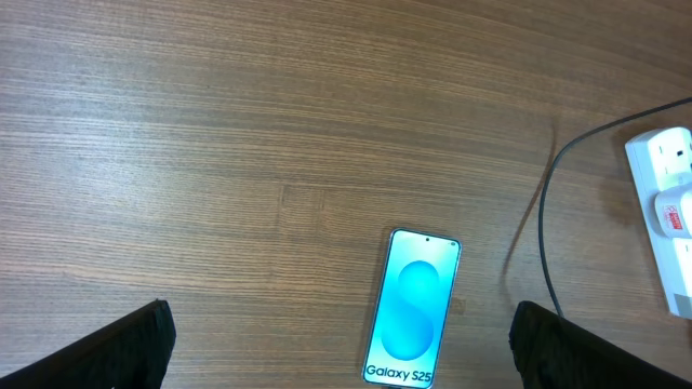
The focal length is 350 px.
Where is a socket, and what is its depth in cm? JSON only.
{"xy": [660, 149], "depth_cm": 35.2}
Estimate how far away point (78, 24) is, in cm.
28.3
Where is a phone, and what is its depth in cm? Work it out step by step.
Position in the image: (424, 254)
Endpoints: (377, 303), (445, 318)
Size in the image = √((445 − 377)² + (318 − 303)²) = 70 px
True size ≈ 6.8 cm
Depth = focal length × true size ÷ size in the image = 350 × 6.8 ÷ 70 = 34.0 cm
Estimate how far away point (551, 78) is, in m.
0.360
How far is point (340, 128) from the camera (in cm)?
32.1
